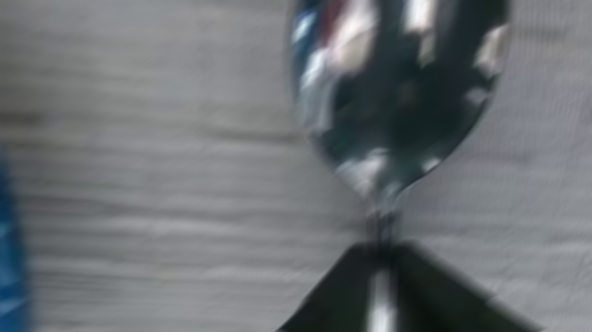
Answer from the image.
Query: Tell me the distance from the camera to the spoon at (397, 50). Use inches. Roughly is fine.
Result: 3
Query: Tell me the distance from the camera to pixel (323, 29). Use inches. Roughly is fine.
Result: 3
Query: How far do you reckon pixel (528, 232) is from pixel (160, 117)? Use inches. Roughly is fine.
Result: 4
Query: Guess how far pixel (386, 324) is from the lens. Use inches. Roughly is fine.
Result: 4
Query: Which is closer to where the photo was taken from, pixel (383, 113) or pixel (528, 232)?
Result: pixel (383, 113)
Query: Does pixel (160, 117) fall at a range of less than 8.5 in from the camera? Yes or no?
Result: yes
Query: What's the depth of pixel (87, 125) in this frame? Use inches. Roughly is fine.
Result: 4
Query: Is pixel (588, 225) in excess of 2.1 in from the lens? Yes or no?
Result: yes
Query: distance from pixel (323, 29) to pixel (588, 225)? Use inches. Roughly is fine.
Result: 3
